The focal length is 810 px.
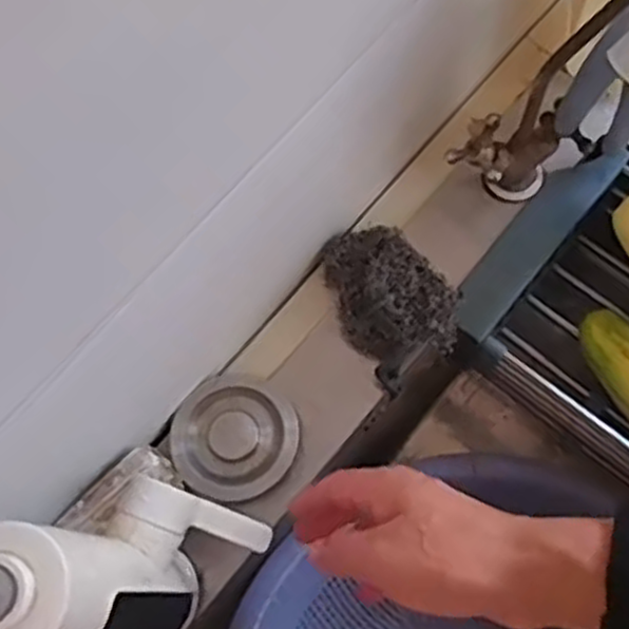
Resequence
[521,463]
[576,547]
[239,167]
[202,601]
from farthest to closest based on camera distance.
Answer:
[239,167]
[521,463]
[202,601]
[576,547]

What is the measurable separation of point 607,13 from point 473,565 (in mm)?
306

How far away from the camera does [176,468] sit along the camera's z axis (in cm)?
53.7

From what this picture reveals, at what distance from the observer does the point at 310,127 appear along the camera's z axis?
64.8cm

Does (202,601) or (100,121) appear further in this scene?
(100,121)

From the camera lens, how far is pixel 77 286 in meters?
0.67

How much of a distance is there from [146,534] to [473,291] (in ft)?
0.97

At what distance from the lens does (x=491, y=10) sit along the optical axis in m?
0.57

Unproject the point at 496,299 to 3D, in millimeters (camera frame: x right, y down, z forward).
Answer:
(139, -12, 608)

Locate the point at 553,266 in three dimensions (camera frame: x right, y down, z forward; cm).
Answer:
(19.6, -3.9, 64.7)

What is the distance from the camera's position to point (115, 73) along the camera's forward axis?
65.6 cm

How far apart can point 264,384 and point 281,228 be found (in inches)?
6.11

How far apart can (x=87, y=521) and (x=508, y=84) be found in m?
0.44

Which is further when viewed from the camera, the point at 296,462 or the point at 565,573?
the point at 296,462

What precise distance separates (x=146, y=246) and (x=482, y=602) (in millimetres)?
409

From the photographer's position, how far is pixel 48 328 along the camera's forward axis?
0.67 metres

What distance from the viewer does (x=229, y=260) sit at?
0.66 m

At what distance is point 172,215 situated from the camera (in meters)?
0.67

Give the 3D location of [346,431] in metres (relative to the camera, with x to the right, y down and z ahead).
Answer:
(0.023, 0.080, 0.554)

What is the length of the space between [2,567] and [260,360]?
0.25 m

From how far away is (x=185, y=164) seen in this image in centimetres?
66.5

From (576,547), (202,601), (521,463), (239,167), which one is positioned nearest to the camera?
(576,547)
